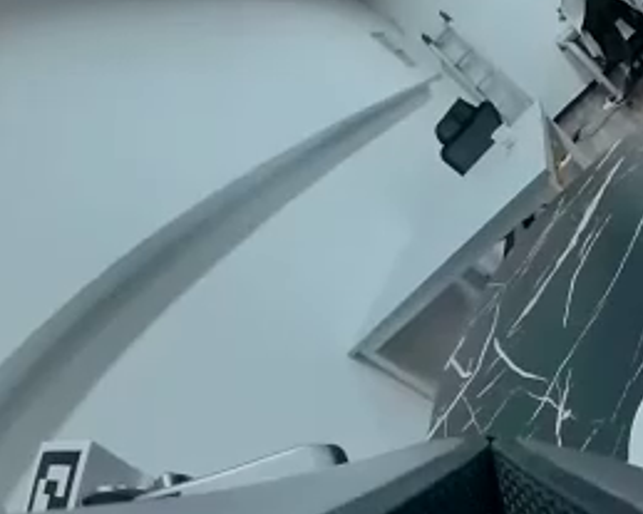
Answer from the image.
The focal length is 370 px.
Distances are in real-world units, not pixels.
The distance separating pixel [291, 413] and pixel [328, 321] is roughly 0.40 m.
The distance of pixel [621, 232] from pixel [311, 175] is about 1.73 m.
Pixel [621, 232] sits 0.39 m from the camera.
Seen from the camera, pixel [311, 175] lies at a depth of 2.01 m.
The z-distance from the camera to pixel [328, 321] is 1.52 m.
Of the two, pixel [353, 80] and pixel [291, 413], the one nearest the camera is pixel [291, 413].
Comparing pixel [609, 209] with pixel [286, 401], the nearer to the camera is pixel [609, 209].
